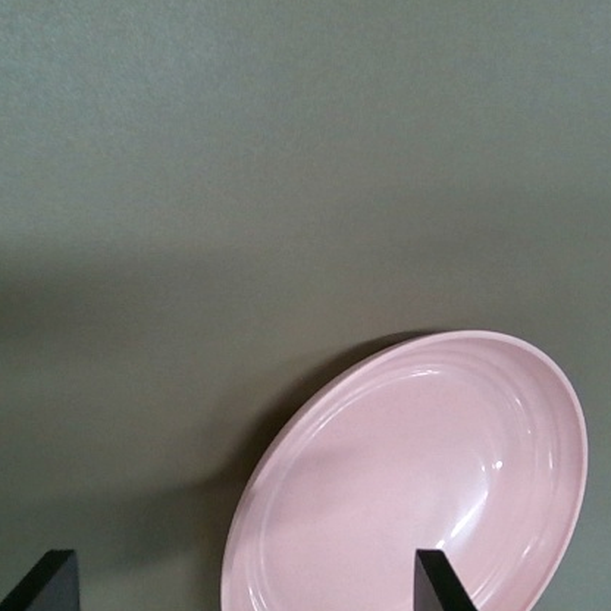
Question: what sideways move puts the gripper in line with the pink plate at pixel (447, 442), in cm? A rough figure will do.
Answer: Right by 9 cm

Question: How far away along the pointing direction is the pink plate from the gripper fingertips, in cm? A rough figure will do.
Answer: 11 cm

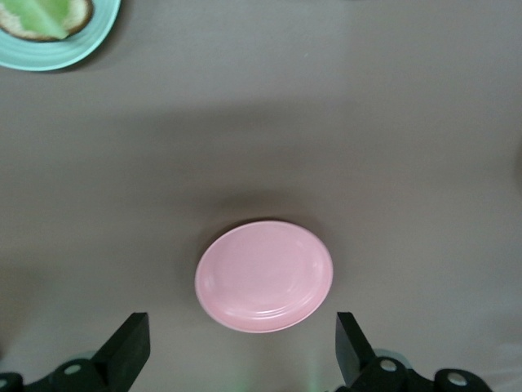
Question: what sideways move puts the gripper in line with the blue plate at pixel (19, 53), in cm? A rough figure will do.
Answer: Left by 24 cm

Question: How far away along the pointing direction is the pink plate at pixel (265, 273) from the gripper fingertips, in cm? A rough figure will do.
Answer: 31 cm

